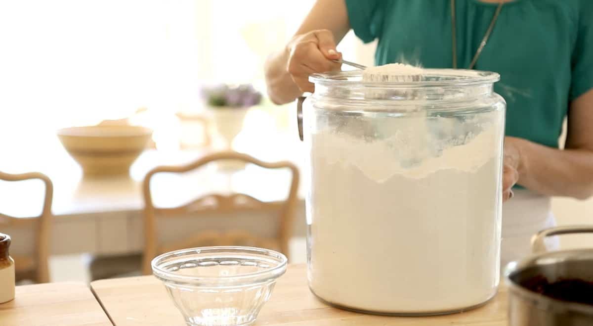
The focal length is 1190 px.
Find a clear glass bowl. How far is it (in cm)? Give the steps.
Position in the image: (219, 282)
Opposite edges: (156, 277), (283, 272)
Apparent size = √((283 - 156)² + (277 - 272)²) = 127 px
Actual size ≈ 16.1 cm
Depth = focal length · actual size / apparent size = 1190 · 16.1 / 127 = 150.9 cm
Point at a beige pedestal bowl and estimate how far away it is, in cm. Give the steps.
Position in the image: (105, 147)
Opposite edges: (64, 147), (145, 147)
Apparent size = 145 - 64 = 81 px
Actual size ≈ 24.7 cm
Depth = focal length · actual size / apparent size = 1190 · 24.7 / 81 = 362.9 cm
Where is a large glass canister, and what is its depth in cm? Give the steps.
Position in the image: (403, 190)
Opposite edges: (402, 313), (407, 82)
Apparent size = √((407 - 402)² + (313 - 82)²) = 231 px
Actual size ≈ 29.7 cm
Depth = focal length · actual size / apparent size = 1190 · 29.7 / 231 = 153.0 cm
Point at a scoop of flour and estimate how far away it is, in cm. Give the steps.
Position in the image: (392, 73)
Opposite edges: (362, 74), (423, 71)
Apparent size = √((423 - 362)² + (74 - 71)²) = 61 px
Actual size ≈ 8.0 cm
Depth = focal length · actual size / apparent size = 1190 · 8.0 / 61 = 156.1 cm
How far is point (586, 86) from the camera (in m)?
2.116
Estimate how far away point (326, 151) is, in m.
1.555
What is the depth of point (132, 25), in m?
5.538
